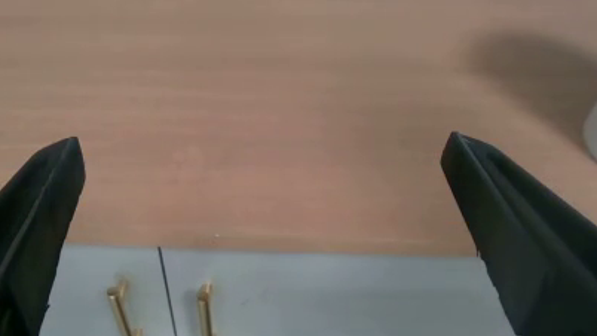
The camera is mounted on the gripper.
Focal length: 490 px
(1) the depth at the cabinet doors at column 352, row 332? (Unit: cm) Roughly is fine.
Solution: About 51 centimetres
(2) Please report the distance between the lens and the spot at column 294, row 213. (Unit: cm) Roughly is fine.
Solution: About 40 centimetres
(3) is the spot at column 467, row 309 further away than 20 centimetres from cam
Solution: Yes
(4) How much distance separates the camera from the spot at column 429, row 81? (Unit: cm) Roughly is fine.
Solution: About 57 centimetres
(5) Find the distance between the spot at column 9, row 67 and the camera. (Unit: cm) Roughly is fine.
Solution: About 53 centimetres
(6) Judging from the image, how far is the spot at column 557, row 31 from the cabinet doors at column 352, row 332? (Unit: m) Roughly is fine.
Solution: About 0.48 metres
